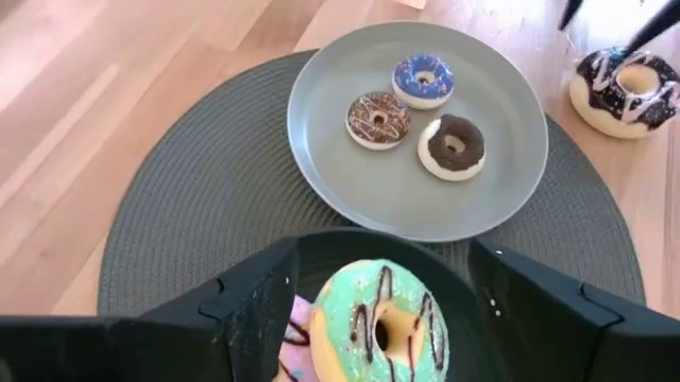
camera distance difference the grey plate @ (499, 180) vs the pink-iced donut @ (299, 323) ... 71 mm
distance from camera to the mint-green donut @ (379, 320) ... 183 mm
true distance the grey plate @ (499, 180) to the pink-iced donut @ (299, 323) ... 179 mm
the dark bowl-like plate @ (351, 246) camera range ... 227 mm
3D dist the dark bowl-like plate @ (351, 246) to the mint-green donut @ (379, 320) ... 57 mm
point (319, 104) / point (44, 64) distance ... 242 mm
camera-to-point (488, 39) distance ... 335 mm
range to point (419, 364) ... 173 mm
